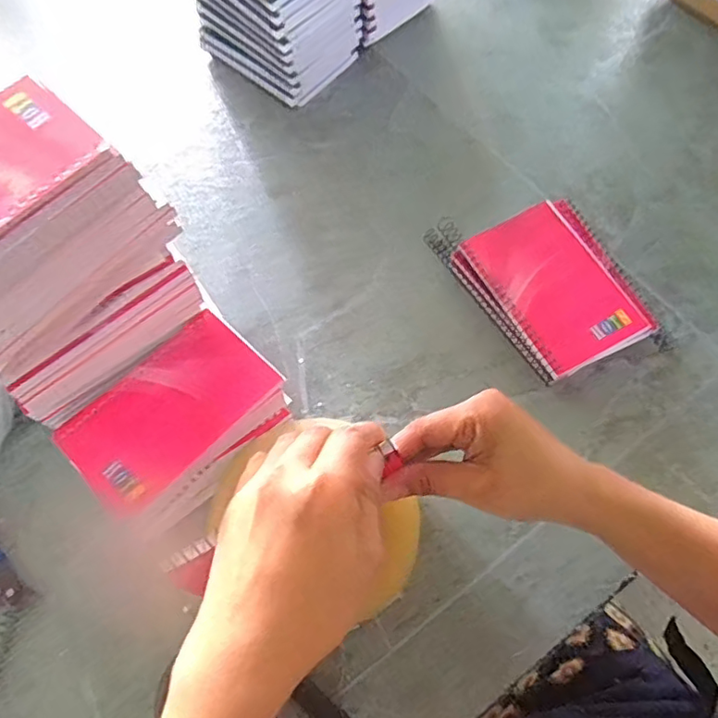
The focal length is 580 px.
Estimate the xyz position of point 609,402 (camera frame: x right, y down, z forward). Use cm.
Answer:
(18.5, 3.3, 41.5)

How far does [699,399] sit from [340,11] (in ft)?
1.44

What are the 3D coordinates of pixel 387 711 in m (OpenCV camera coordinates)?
(0.018, 0.225, 0.348)

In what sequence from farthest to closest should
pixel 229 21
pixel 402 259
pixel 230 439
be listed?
1. pixel 229 21
2. pixel 402 259
3. pixel 230 439

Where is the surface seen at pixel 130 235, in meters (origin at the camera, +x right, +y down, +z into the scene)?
(-0.130, -0.069, 0.347)

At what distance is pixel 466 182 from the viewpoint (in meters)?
0.51

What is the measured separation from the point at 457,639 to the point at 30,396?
0.31 m

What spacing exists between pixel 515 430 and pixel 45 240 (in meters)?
0.26

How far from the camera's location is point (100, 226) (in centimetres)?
32.9

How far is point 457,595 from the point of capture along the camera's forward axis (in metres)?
0.37

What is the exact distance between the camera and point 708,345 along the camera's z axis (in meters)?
0.42

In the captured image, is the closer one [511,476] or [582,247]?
[511,476]

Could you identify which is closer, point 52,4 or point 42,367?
point 42,367

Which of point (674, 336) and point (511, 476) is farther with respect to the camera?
point (674, 336)

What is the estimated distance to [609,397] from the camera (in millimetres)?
417

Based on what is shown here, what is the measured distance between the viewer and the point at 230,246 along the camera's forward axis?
506 mm

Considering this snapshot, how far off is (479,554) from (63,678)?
287 mm

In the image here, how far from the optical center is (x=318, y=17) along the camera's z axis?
51.8 cm

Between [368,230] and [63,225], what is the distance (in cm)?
25.0

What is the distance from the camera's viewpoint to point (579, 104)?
1.756 ft

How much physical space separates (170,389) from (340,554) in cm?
20.6

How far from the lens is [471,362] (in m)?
0.44

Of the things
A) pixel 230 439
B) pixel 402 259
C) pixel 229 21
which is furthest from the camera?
pixel 229 21
